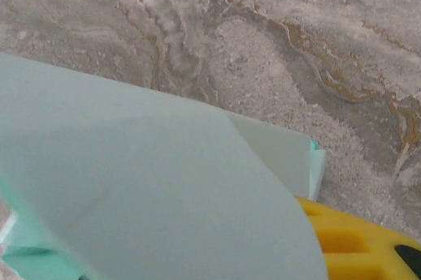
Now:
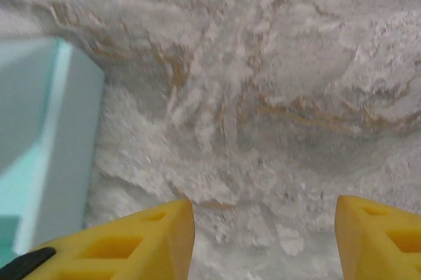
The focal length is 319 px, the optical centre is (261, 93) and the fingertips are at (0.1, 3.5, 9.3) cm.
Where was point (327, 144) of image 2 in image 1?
out of view
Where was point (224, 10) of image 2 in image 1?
out of view
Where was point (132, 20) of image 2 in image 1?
[366, 60]
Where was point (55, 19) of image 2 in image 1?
[289, 40]
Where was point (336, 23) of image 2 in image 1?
out of view
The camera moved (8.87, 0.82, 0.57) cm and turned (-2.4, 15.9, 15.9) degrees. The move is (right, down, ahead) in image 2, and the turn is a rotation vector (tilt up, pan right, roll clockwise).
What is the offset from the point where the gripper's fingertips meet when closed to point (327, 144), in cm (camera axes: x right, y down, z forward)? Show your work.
Match in image 1: out of view, so can't triangulate
Estimated depth ≈ 17.6 cm
Right of the camera = (x - centre x) × depth / focal length = (327 - 261) × 17.6 / 319 = 3.6 cm
Down from the camera = (y - centre y) × depth / focal length = (144 - 93) × 17.6 / 319 = 2.8 cm
Offset = (right, down, depth) - fingertips = (3.6, 2.8, 17.6) - (0.1, 3.5, 9.3) = (3.5, -0.7, 8.3) cm
Between the fingers? no
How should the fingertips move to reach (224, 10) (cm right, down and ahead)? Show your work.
Match in image 1: out of view, so can't triangulate
Estimated depth ≈ 21.1 cm
Right of the camera = (x - centre x) × depth / focal length = (224 - 261) × 21.1 / 319 = -2.4 cm
Down from the camera = (y - centre y) × depth / focal length = (10 - 93) × 21.1 / 319 = -5.5 cm
Offset = (right, down, depth) - fingertips = (-2.4, -5.5, 21.1) - (0.1, 3.5, 9.3) = (-2.5, -9.0, 11.8) cm
Between the fingers? no
